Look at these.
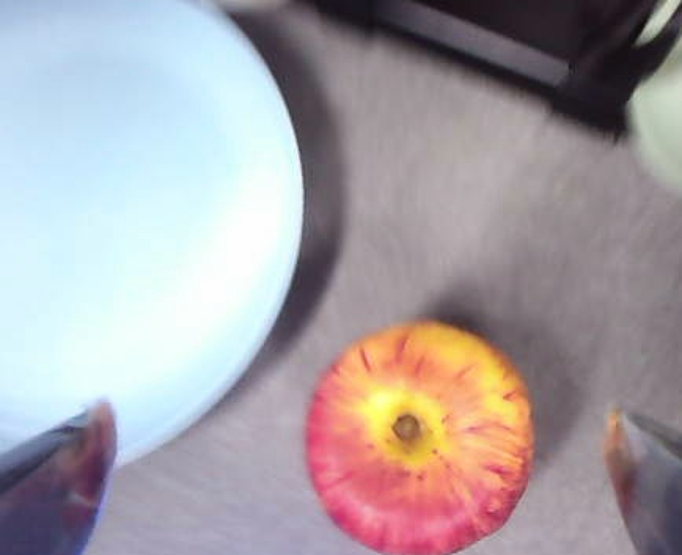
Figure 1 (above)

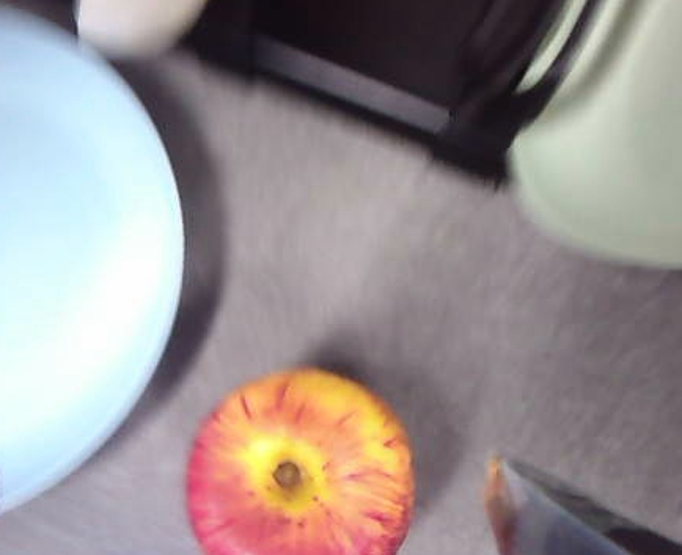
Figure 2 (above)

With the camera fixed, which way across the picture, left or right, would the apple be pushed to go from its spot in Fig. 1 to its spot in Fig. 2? left
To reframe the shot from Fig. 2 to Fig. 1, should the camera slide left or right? left
